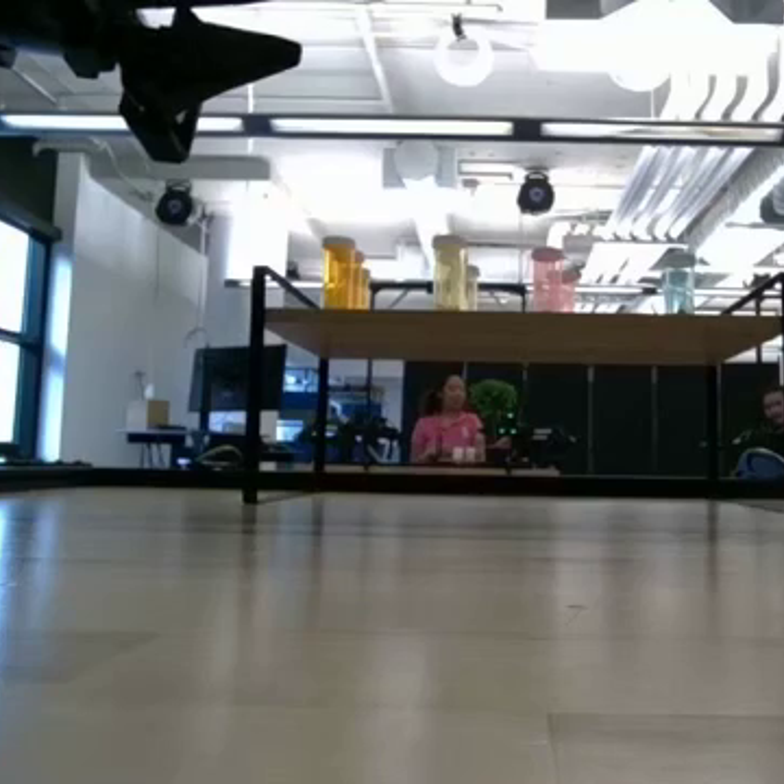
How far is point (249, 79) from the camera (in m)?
0.359
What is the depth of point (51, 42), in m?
0.327
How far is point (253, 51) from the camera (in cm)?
35.5
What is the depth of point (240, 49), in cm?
35.6
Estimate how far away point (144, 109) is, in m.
0.378
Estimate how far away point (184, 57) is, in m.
0.357
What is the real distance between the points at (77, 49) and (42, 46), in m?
0.017
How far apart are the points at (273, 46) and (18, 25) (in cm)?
11.0
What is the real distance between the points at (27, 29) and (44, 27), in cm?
1.0
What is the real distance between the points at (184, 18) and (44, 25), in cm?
6.9
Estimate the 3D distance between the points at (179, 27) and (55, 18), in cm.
6.5
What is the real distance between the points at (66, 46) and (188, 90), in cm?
5.3
